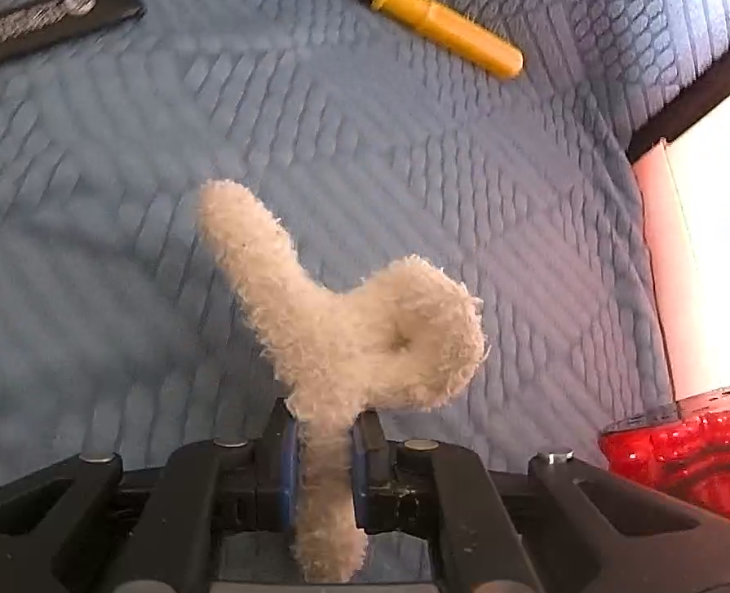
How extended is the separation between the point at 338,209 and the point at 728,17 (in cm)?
25.4

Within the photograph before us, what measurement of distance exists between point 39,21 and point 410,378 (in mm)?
177

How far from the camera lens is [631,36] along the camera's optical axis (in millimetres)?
306

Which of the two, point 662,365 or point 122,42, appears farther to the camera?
point 662,365

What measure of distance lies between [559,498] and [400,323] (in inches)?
2.53

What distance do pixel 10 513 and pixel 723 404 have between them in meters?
0.180

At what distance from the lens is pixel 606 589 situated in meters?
0.061

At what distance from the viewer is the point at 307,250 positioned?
0.210 meters

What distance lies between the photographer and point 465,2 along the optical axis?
0.989ft

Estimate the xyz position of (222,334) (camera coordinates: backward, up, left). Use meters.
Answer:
(-0.181, -0.012, 0.042)

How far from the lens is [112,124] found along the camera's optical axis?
188 mm

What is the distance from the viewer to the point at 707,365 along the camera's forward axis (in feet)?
0.905

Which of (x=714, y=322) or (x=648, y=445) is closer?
(x=648, y=445)

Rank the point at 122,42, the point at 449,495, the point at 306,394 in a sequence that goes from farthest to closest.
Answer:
the point at 122,42, the point at 306,394, the point at 449,495

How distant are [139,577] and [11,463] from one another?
95 millimetres

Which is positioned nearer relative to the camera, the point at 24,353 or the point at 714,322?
the point at 24,353

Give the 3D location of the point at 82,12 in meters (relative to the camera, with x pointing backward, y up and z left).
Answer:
(-0.193, 0.105, 0.104)

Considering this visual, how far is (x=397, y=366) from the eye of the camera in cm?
14.0

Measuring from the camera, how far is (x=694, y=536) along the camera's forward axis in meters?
0.068

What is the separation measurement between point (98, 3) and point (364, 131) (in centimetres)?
12.1

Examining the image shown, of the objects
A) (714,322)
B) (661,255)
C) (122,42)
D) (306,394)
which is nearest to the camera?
(306,394)

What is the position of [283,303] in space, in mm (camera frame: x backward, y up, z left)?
(-139, -1, 18)

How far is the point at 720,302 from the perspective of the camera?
281 mm
